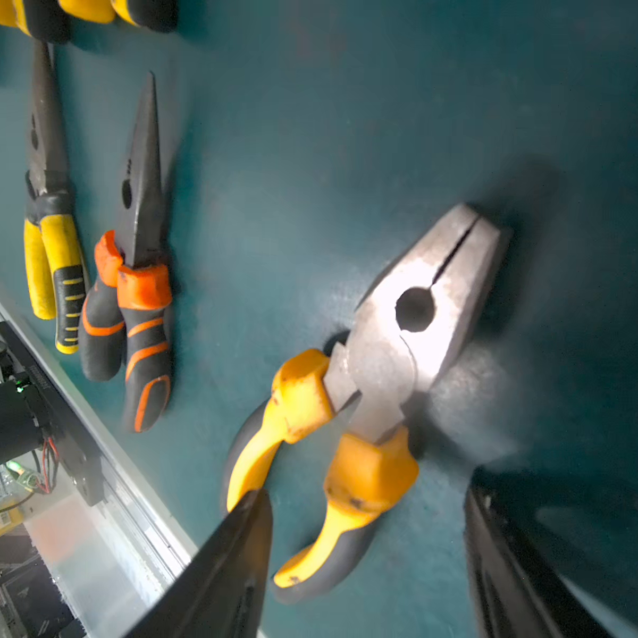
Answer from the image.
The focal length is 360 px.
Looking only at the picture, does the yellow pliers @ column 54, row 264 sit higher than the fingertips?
Yes.
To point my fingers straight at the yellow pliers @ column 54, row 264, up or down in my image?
Needs to go up.
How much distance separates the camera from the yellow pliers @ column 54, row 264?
I'd estimate 19.9 cm.
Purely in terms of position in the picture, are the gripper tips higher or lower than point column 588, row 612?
In the picture, the gripper tips appear higher than point column 588, row 612.
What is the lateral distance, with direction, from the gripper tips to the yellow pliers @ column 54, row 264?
Something like 17.1 cm to the left.
